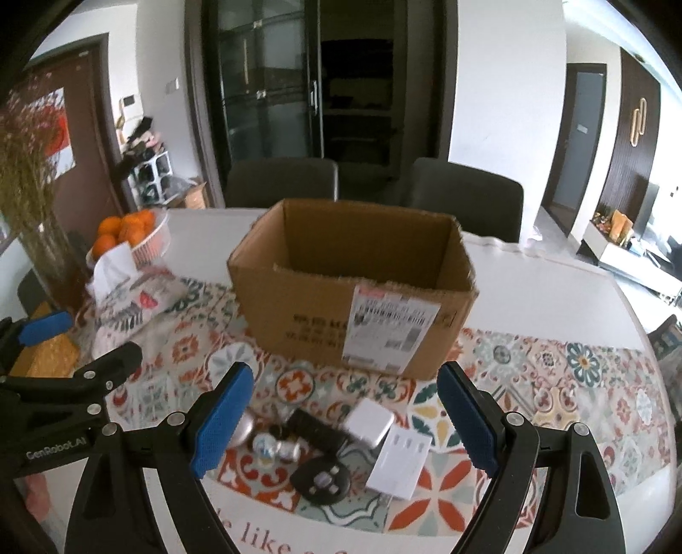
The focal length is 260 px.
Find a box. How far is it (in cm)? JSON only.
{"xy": [335, 283], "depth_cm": 22.0}
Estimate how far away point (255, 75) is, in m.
1.116
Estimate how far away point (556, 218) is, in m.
2.469
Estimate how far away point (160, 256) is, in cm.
52.1
